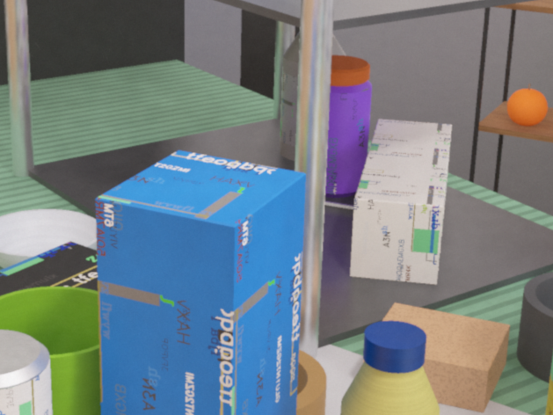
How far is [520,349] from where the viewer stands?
839 millimetres

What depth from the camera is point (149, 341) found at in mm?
578

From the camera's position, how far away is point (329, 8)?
747mm

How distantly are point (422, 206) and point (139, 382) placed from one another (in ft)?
1.258

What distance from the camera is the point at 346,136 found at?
1084 mm

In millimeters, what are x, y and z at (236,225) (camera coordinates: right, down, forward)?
(-18, 8, 538)

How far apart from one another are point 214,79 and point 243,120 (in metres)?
0.174

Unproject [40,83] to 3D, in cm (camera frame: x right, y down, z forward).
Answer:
(-28.5, -15.0, 146.3)

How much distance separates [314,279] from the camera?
812mm

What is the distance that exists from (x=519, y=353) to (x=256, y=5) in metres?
0.299

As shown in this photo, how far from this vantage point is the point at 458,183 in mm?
1177

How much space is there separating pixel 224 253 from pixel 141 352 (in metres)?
0.075

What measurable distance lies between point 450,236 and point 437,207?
0.400 feet

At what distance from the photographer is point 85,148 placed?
1.244 metres

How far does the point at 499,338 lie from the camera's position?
31.68 inches

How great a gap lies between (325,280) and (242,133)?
0.374 meters

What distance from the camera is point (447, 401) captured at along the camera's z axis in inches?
30.75

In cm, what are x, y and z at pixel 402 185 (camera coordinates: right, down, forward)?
(9.9, -1.8, 95.6)
